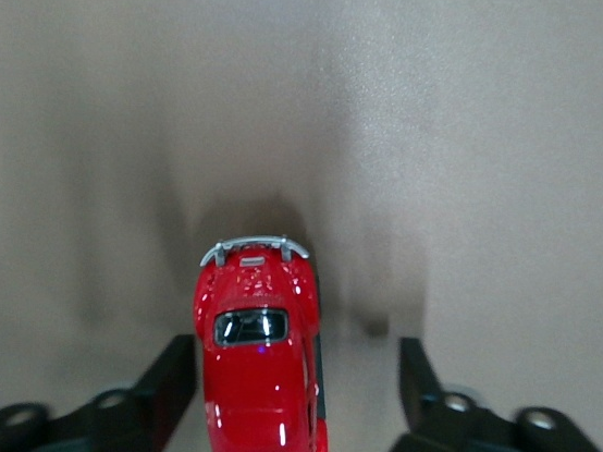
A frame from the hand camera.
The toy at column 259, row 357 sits 3.8 centimeters from the gripper's fingertips.
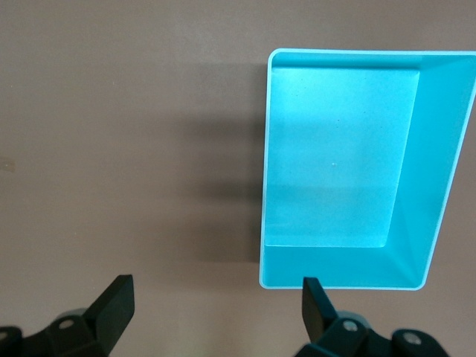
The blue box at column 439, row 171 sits 35.9 centimeters from the gripper's fingertips.
